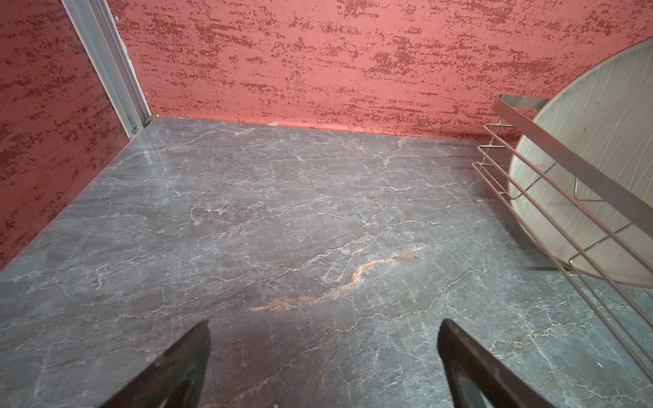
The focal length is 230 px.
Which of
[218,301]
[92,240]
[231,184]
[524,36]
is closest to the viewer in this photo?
[218,301]

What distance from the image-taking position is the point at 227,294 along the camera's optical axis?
0.635 feet

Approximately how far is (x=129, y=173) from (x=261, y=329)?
10.07 inches

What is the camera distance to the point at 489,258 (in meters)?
0.255

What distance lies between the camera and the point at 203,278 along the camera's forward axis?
0.202m

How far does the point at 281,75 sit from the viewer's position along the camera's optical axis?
1.260ft

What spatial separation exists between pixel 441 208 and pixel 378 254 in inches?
4.92

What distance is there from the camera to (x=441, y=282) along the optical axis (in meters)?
0.227

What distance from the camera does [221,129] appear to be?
0.380 metres

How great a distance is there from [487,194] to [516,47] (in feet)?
0.779

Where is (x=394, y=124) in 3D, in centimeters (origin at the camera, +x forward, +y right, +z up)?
(45.4, 13.9, 14.5)

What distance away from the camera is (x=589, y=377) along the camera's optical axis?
0.599 feet

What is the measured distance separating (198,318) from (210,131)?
0.289 m

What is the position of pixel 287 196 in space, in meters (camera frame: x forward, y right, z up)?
(0.289, -0.046, 0.007)

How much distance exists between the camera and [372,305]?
0.662ft

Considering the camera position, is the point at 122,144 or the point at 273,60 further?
the point at 122,144

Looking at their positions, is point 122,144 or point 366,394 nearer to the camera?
point 366,394
